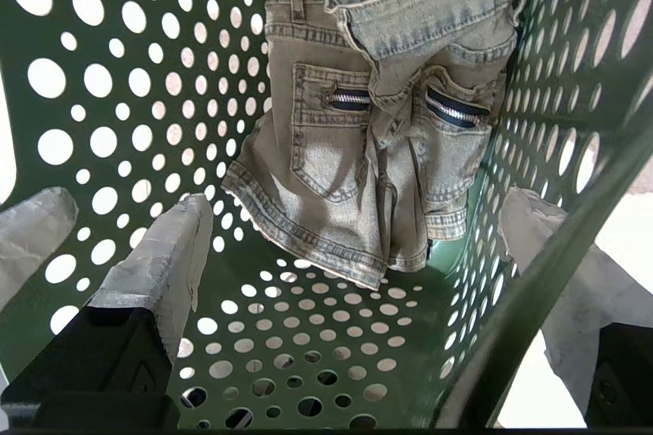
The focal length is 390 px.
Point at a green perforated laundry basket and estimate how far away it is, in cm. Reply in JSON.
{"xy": [136, 79], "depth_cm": 23.6}
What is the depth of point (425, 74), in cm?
35.3
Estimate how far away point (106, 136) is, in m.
0.222
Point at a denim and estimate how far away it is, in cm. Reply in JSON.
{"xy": [349, 178], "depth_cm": 38.4}
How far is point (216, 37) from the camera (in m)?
0.314
